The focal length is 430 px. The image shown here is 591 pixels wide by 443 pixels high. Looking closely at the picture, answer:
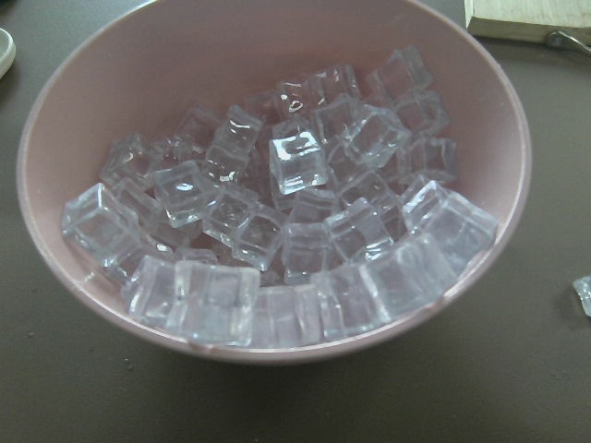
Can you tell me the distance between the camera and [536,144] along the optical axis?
0.959ft

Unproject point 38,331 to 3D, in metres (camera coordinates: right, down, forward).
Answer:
(-0.138, 0.058, 0.229)

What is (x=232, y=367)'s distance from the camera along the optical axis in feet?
0.721

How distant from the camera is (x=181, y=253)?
0.212m

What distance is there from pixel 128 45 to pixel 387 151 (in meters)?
0.139

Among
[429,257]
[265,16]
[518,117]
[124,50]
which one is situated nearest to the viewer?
[429,257]

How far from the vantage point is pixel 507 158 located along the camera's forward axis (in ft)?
0.589

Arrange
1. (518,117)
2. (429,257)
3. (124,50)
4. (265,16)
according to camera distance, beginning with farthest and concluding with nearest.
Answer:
(265,16) > (124,50) > (518,117) > (429,257)

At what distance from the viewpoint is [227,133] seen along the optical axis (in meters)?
0.239

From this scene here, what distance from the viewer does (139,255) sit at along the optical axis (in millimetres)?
177

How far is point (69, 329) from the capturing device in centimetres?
23.0

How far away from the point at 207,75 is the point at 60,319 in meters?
0.158

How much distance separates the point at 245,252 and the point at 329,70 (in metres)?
0.118

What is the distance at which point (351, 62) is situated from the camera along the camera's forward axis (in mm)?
250

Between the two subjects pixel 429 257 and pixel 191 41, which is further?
pixel 191 41

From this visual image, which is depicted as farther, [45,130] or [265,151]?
[265,151]

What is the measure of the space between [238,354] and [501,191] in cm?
12.1

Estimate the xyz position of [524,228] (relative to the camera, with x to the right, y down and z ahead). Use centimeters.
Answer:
(13.8, 0.3, 25.9)

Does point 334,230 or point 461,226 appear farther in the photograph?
point 334,230

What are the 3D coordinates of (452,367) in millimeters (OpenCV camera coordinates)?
(79, 73, 218)

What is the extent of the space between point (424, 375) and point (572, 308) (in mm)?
93

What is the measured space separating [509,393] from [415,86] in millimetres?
162

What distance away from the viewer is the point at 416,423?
205mm
